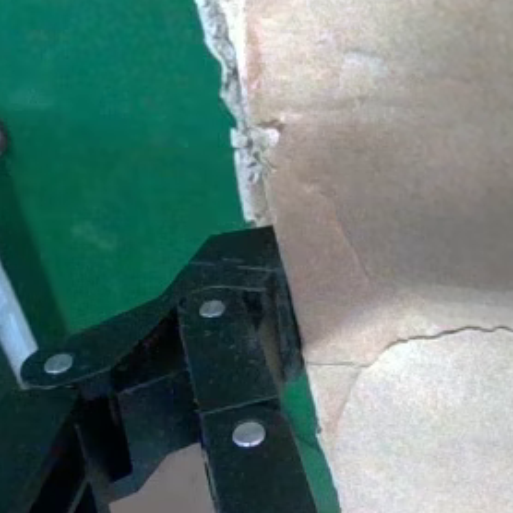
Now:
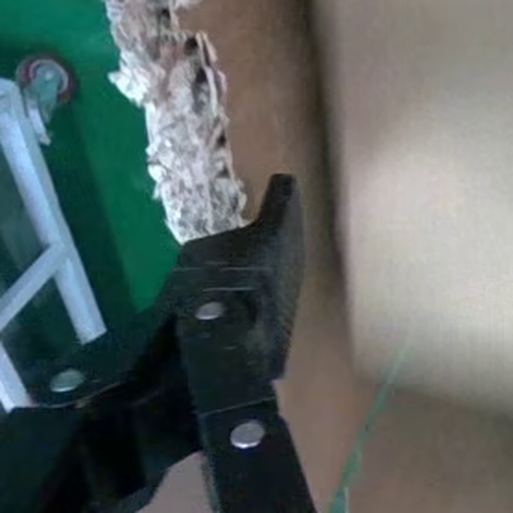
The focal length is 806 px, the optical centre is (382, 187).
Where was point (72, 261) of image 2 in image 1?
[15, 314]
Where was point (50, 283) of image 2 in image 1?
out of view
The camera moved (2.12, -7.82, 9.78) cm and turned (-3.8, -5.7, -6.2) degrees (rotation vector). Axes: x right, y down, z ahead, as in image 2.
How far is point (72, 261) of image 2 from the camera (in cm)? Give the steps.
In image 1: (15, 314)
Lens distortion: small
Without the rotation = (15, 314) rotated by (3.8, 5.7, 6.2) degrees = (102, 222)
Parallax in y = 222 - 261 = -39 px
Pixels from centre = 222 - 187 = 35 px
Depth = (focal length * move down - pixels from centre * move ahead) / parallax = (806 * (-7.82) - 35 * 9.78) / (-39) = (-6302.92 - 342.3) / (-39) = -6645.22 / (-39) = 170.4 cm
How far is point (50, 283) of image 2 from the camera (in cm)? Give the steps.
In image 1: out of view, so can't triangulate
Estimated depth ≈ 177.7 cm
